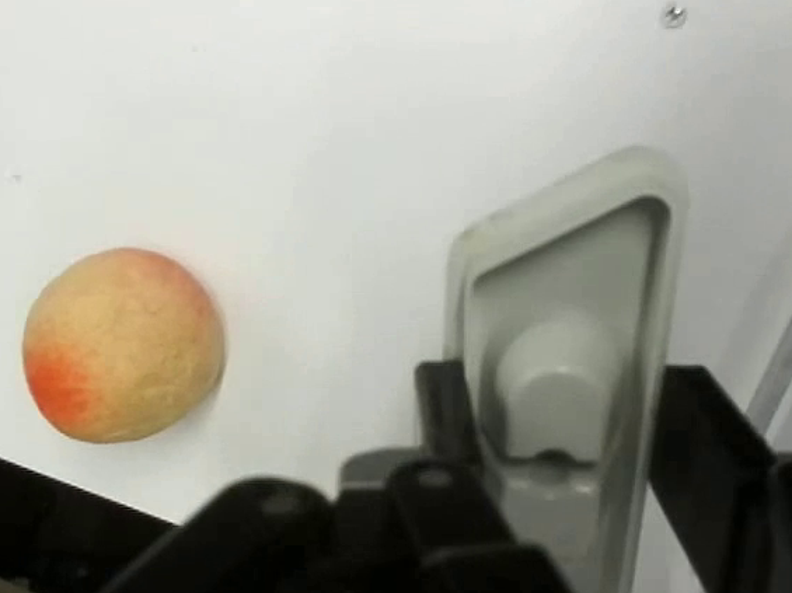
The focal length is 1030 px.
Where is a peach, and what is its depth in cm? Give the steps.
Location: (122, 321)
Opposite edges: (29, 390), (211, 300)
Size in pixels = √((211 - 29)² + (390 - 300)²) = 203 px
Real size ≈ 7.4 cm
Distance = focal length × real size / size in pixels = 1030 × 7.4 / 203 = 37.5 cm
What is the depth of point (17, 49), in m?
0.411
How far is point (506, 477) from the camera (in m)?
0.167
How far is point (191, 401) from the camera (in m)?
0.396
